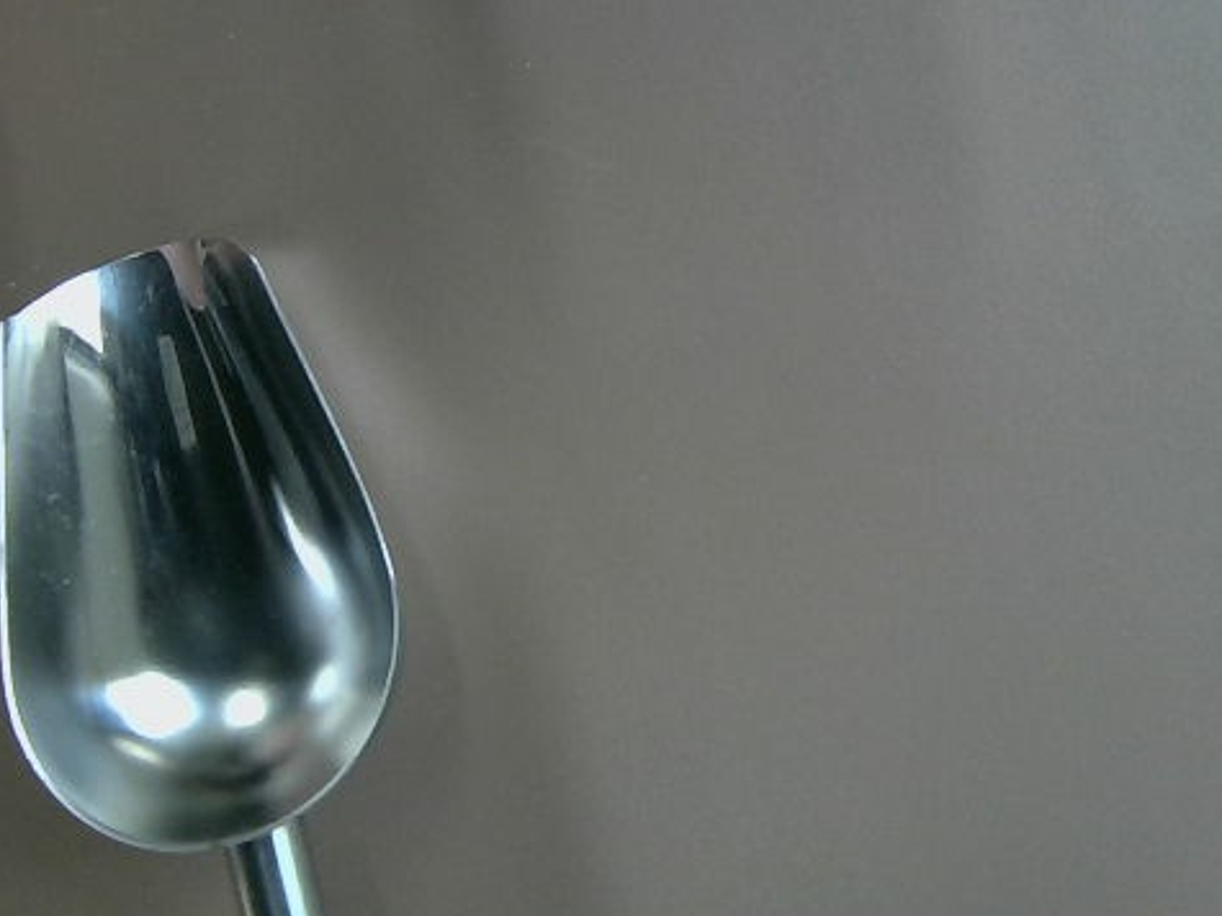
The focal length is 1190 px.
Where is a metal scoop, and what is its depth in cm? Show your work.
Location: (194, 564)
Endpoints: (193, 243), (201, 845)
Apparent size = sqrt((201 - 193)^2 + (845 - 243)^2) = 602 px
True size: about 14.7 cm
Depth = focal length * true size / apparent size = 1190 * 14.7 / 602 = 29.1 cm
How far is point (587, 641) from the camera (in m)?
0.32
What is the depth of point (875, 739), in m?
0.32
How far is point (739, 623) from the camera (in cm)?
32.0
